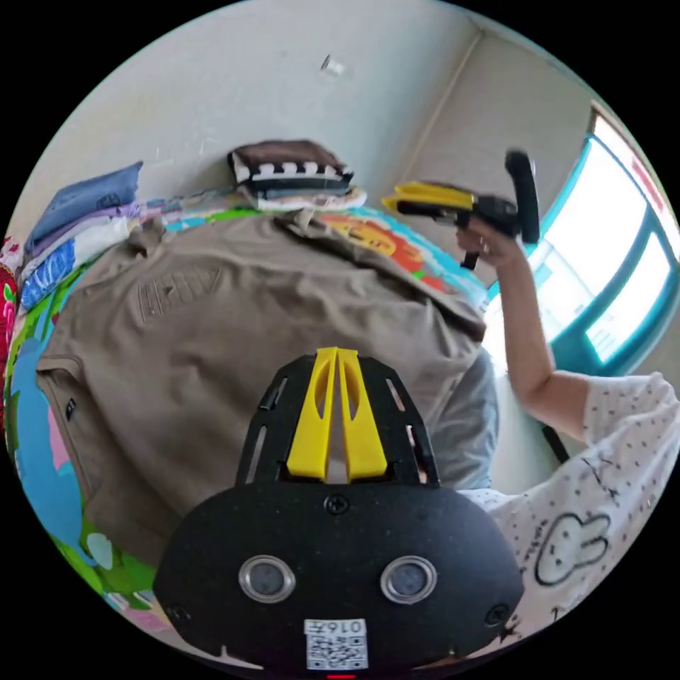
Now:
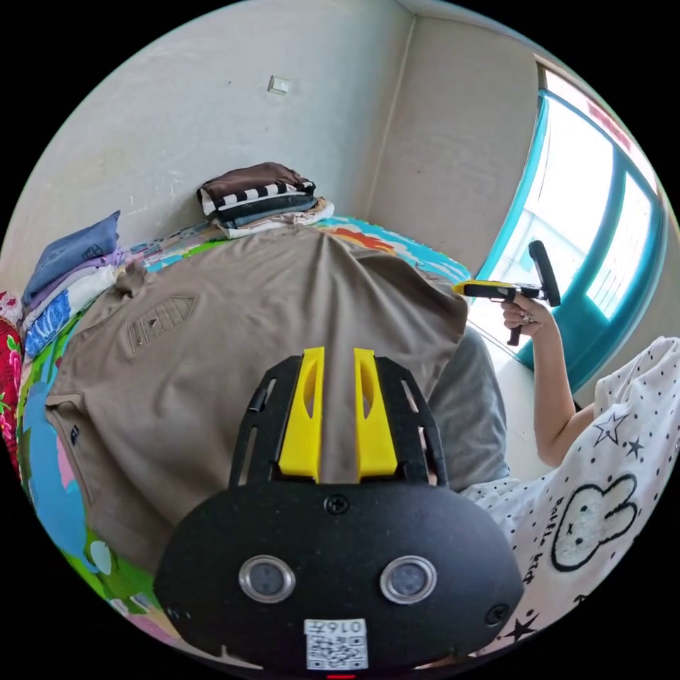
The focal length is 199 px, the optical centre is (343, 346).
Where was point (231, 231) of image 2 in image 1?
[260, 202]
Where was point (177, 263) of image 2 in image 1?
[200, 227]
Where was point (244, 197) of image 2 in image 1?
[281, 170]
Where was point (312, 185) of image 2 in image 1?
[351, 172]
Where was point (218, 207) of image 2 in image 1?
[252, 176]
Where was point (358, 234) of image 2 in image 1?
[387, 231]
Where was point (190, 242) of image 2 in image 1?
[213, 206]
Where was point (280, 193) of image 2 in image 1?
[317, 173]
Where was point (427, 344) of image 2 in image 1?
[448, 360]
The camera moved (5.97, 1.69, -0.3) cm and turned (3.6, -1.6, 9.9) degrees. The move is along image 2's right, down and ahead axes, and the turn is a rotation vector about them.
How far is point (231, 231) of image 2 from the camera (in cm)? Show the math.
Match in image 1: (260, 202)
Lens distortion: too large to triangulate
Depth: about 58.8 cm
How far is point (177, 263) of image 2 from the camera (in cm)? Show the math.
Match in image 1: (200, 227)
Lens distortion: too large to triangulate
Depth: about 44.7 cm
